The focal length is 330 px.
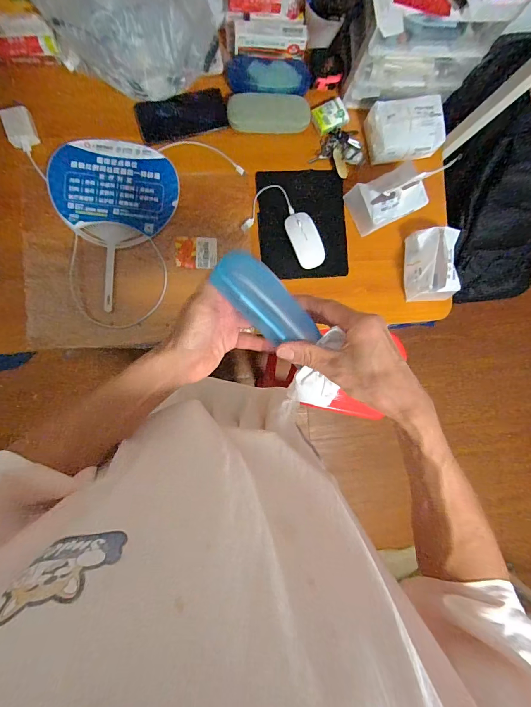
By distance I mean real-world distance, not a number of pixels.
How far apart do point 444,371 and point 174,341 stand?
5.452 ft

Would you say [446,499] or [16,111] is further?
[16,111]

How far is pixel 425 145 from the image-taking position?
2.070 feet

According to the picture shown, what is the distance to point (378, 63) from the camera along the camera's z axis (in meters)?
0.564

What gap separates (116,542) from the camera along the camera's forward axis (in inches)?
8.11

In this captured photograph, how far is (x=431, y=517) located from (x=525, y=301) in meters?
1.418

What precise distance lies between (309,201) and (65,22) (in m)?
0.457

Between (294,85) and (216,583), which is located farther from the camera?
(294,85)

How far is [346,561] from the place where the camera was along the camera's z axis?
264 mm

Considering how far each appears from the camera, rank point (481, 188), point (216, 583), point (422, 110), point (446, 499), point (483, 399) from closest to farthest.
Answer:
point (216, 583)
point (446, 499)
point (422, 110)
point (481, 188)
point (483, 399)

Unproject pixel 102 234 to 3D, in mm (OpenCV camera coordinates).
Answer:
(-299, -219, 607)

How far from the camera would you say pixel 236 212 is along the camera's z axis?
0.644m

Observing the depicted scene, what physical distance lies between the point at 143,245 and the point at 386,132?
49.7 centimetres

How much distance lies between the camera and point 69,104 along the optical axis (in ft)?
2.065

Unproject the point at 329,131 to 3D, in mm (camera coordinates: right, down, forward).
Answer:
(124, -431, 640)

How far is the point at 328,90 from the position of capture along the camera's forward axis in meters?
0.635

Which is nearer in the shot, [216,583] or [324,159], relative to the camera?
[216,583]

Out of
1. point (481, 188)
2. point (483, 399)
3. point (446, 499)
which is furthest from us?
point (483, 399)

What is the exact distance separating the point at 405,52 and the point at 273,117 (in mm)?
233

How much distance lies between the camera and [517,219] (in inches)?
32.65

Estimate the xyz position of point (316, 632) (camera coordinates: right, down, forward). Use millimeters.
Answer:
(30, 161, 191)

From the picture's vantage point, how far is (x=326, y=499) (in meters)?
0.311

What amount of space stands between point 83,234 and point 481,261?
952mm
